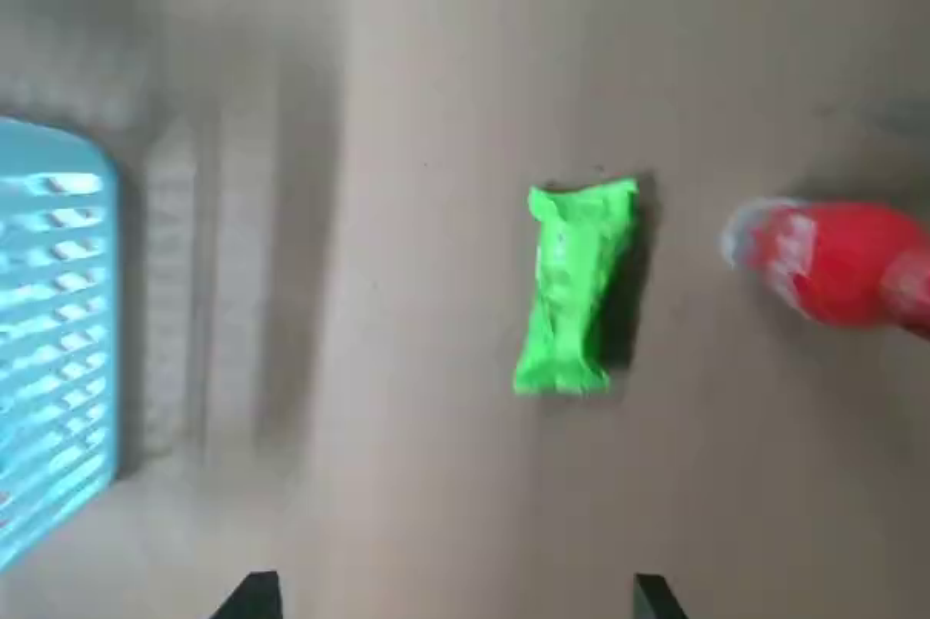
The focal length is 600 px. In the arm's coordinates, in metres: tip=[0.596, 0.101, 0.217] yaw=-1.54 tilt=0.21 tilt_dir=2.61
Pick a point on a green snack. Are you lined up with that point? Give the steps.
Green snack: pixel (575, 287)
Where the gripper would land: (519, 363)
Error right in the image ≈ 0.031 m
Error up in the image ≈ 0.047 m
Image right, in the arm's axes = (cos(yaw), sin(yaw)) = (cos(-1.54), sin(-1.54)) = (0.031, -1.000)
Image up, in the arm's axes = (-sin(yaw), cos(yaw)) = (1.000, 0.031)
Move = error right × image right + error up × image up = 0.031 × (0.031, -1.000) + 0.047 × (1.000, 0.031) = (0.048, -0.030) m
New position = tip + move = (0.596, 0.101) + (0.048, -0.030) = (0.644, 0.071) m
Distance to move = √(0.048² + (-0.030)²) = 0.057 m
Lined up (within 0.02 m)? 0.057 ≥ 0.02, so no
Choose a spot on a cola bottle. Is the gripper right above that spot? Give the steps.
Cola bottle: pixel (861, 284)
Where the gripper would land: (519, 363)
Error right in the image ≈ 0.136 m
Error up in the image ≈ 0.064 m
Image right, in the arm's axes = (cos(yaw), sin(yaw)) = (cos(-1.54), sin(-1.54)) = (0.031, -1.000)
Image up, in the arm's axes = (-sin(yaw), cos(yaw)) = (1.000, 0.031)
Move = error right × image right + error up × image up = 0.136 × (0.031, -1.000) + 0.064 × (1.000, 0.031) = (0.068, -0.134) m
New position = tip + move = (0.596, 0.101) + (0.068, -0.134) = (0.664, -0.033) m
Distance to move = √(0.068² + (-0.134)²) = 0.150 m
Lined up (within 0.02 m)? 0.150 ≥ 0.02, so no
